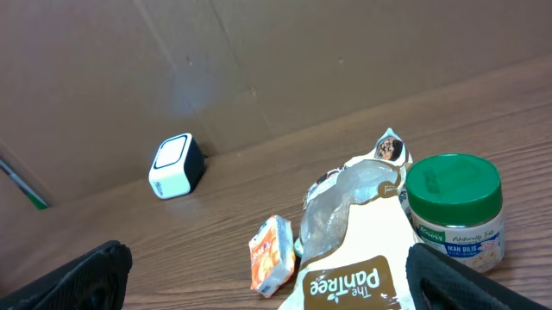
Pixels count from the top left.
(1) The green-lidded round jar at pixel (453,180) is on the left or the right of the end effector?
Solution: right
(2) Is the gripper going to be short of the green-lidded round jar even after moving 30 centimeters in the direction it points? (Y/N)
Solution: N
(3) How far do I shift left or right to line up with the orange packet?
Solution: 0.4 centimeters to the left
